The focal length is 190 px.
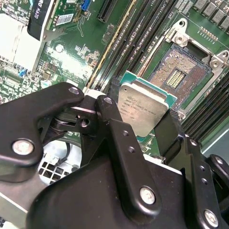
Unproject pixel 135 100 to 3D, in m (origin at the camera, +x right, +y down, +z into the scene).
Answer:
(0.016, -0.011, 0.146)

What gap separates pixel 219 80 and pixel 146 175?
17.4cm

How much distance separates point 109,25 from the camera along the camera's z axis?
18.2 cm

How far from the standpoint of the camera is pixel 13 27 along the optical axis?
182mm

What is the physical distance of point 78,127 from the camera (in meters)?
0.112

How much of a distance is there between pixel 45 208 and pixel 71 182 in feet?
0.038

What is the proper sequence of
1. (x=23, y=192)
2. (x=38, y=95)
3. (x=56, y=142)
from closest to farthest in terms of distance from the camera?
(x=23, y=192)
(x=38, y=95)
(x=56, y=142)

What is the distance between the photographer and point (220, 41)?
7.01 inches

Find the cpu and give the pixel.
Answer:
[145, 105]

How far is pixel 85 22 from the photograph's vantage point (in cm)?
18.2

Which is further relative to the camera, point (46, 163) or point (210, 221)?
point (46, 163)

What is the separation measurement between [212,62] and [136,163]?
0.160 meters

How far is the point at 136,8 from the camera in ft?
0.562

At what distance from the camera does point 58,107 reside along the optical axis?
0.303 feet

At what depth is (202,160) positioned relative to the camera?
0.102 m

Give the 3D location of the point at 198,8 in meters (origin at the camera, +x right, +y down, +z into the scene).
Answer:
(0.075, -0.094, 0.161)

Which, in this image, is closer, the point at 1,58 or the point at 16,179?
the point at 16,179

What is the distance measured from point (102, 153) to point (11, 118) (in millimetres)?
43
